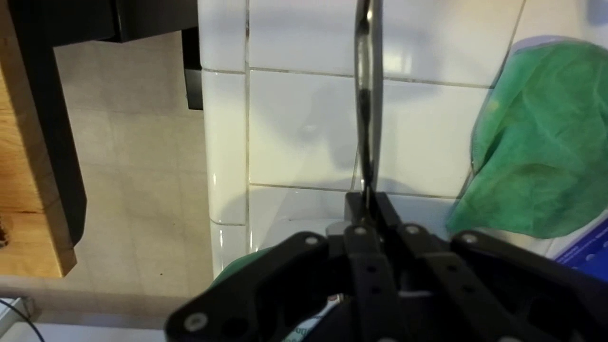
point (595, 23) depth value	1 foot.
camera-nearest of point (94, 106) and point (167, 278)	Point (94, 106).
point-to-point distance point (94, 106)–point (578, 26)	5 feet.
which nearer point (578, 26) or point (252, 323)	Point (252, 323).
estimated depth of point (91, 99)	4 feet.
estimated depth of point (120, 176)	5 feet.
distance from point (167, 278) to point (252, 323)	6 feet.
point (120, 176) / point (91, 99) distance	1 foot.
